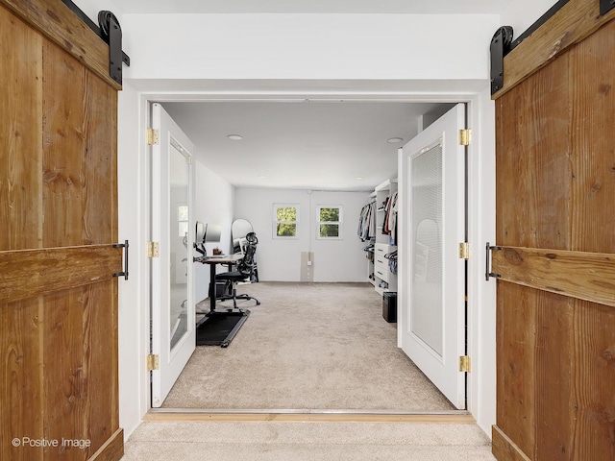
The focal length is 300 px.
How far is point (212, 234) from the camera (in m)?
4.67
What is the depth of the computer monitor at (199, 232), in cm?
398.8
